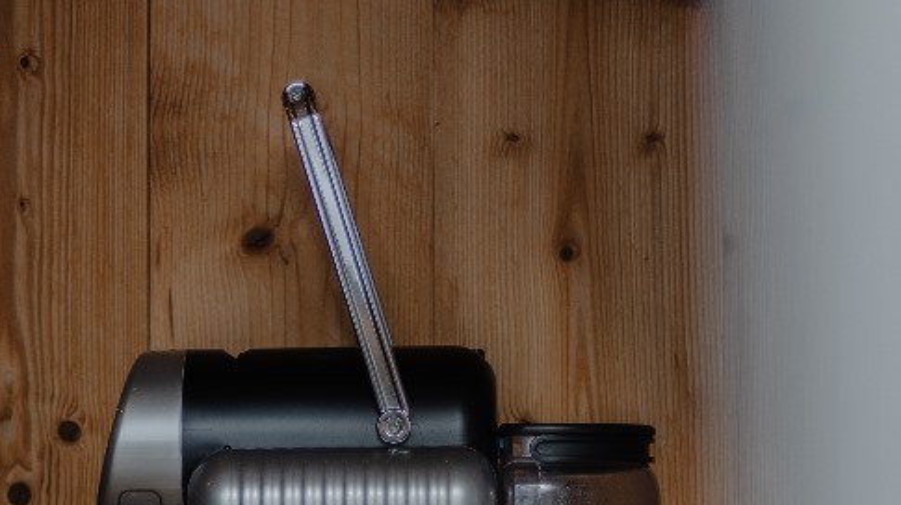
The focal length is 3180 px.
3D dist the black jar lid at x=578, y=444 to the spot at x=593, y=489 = 0.05 meters
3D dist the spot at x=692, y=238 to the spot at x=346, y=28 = 0.28 meters
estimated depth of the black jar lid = 1.92 meters
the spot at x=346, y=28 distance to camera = 2.22 meters
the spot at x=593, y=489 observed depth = 1.97 meters
